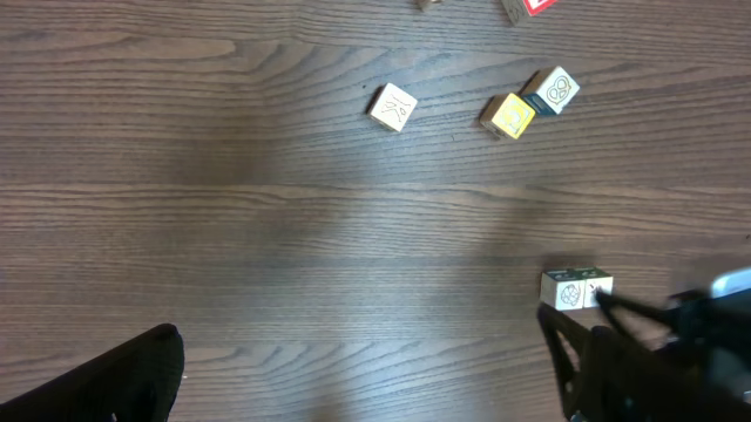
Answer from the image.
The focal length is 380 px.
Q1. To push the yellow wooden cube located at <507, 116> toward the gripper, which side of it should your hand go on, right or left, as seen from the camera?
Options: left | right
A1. right

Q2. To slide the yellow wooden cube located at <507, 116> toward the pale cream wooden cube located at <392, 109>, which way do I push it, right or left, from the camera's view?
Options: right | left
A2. left

